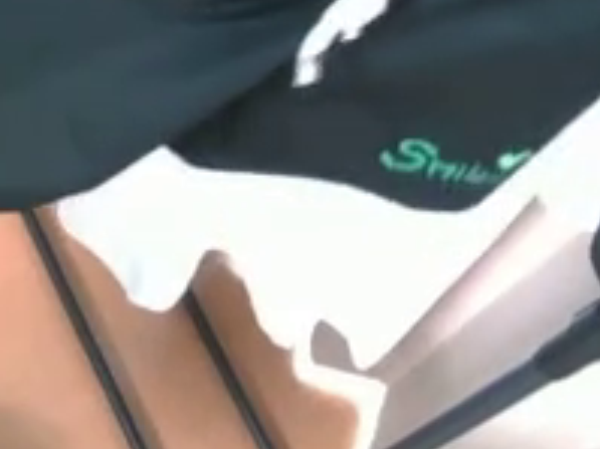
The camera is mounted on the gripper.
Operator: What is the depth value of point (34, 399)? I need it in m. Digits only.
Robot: 1.249
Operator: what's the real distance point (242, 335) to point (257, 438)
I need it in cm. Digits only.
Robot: 15.2
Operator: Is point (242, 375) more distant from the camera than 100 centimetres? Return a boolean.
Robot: true
